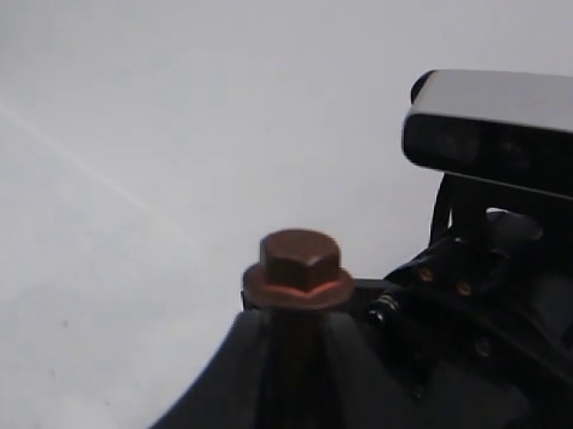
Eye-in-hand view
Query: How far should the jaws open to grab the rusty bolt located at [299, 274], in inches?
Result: 0.7
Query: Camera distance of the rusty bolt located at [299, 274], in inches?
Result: 4.1
